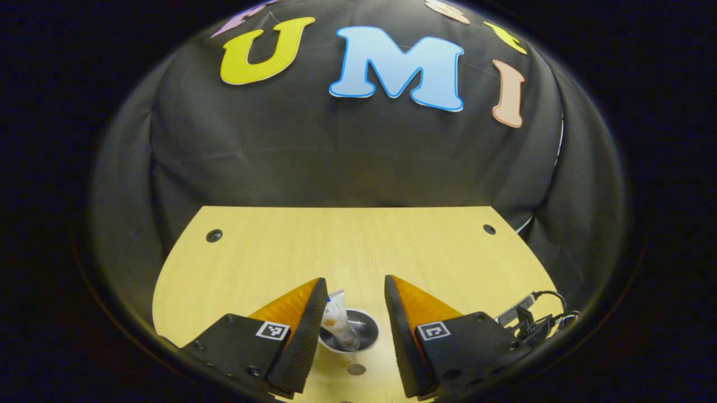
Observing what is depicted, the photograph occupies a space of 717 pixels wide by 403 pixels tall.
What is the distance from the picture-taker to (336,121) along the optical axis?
480 millimetres

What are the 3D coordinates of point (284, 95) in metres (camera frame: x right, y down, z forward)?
(-0.229, -0.380, 0.420)

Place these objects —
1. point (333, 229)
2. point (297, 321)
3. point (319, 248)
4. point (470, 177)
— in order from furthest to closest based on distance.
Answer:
point (470, 177)
point (333, 229)
point (319, 248)
point (297, 321)

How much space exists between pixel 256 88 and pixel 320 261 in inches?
24.86

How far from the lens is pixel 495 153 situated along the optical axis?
1.726 ft

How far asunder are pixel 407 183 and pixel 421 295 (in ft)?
1.72

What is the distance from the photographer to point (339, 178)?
0.57 meters

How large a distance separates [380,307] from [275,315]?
278mm

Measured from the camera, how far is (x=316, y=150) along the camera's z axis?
1.722ft

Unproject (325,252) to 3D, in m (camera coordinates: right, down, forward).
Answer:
(-0.082, 0.138, 0.421)

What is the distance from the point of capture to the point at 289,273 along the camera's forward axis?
0.35 metres

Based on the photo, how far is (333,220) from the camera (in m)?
0.54

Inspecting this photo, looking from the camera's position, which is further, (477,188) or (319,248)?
(477,188)

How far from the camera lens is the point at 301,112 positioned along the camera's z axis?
45.7 centimetres

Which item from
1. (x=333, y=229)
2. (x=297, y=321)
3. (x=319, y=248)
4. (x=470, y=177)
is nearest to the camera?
(x=297, y=321)

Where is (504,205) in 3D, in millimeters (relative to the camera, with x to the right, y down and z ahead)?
(692, 13, 635)

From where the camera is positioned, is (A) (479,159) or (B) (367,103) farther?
(A) (479,159)

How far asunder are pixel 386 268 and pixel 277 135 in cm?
53.9

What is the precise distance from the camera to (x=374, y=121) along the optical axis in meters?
0.48

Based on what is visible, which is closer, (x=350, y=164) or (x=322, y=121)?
(x=322, y=121)

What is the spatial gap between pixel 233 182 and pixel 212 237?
0.26 meters

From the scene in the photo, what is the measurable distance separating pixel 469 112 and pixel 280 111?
62.3 cm

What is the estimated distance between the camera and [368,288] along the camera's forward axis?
0.33 m
